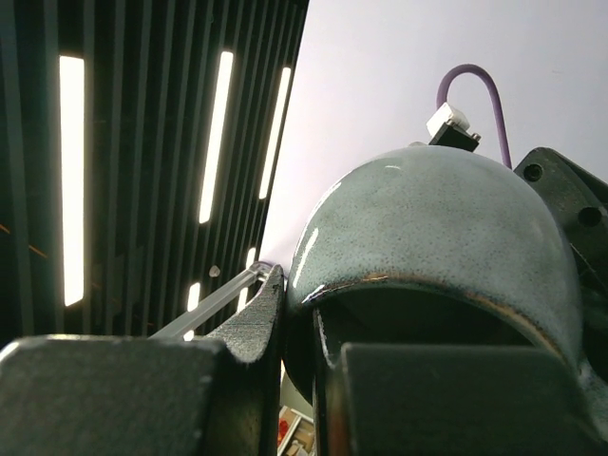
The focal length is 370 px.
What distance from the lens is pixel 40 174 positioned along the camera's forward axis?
55.24 inches

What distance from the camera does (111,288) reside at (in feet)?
5.85

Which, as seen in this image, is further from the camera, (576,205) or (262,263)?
(262,263)

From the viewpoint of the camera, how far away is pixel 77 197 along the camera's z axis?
150.0cm

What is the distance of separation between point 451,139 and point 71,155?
1.59m

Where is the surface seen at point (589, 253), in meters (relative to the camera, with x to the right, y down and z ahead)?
(0.116, 0.010, 0.150)

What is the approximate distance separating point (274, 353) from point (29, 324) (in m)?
1.76

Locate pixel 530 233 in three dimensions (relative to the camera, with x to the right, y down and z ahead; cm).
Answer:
(6.3, 0.2, 10.3)

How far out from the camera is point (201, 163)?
222.0 cm

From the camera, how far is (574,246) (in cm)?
15.5

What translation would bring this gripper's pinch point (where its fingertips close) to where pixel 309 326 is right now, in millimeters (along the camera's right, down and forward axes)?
(4, 11, -40)

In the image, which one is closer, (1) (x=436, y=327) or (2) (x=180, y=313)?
(1) (x=436, y=327)

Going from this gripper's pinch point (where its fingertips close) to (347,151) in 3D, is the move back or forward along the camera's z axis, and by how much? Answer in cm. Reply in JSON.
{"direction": "forward", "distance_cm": 69.0}

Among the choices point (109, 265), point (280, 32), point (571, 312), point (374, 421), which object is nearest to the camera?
point (374, 421)

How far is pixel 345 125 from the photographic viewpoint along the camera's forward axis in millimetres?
825

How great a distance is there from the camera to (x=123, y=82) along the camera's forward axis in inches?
65.95

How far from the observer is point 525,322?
9.0cm

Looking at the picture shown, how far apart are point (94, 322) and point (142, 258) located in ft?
1.25

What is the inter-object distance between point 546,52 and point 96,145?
1.67 metres

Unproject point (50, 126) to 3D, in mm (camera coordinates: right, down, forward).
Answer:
(-927, -368, 1340)

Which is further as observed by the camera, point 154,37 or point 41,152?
point 154,37

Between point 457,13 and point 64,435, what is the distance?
84.7cm

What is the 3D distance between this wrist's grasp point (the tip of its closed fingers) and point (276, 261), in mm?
834

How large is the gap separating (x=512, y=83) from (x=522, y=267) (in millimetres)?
743

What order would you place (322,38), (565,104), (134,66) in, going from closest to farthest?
(565,104) → (322,38) → (134,66)

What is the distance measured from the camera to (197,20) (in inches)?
77.27

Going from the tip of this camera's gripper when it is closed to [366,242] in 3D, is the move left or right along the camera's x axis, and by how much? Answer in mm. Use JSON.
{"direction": "right", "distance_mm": 20}
